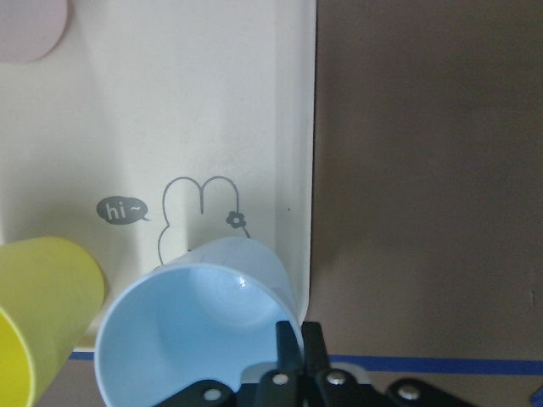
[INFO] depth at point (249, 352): 19.8 centimetres.
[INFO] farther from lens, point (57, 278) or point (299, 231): Point (299, 231).
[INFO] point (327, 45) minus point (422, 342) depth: -3.2 centimetres.
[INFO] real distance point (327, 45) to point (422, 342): 17.5 centimetres.
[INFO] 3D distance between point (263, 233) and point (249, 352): 6.2 centimetres.
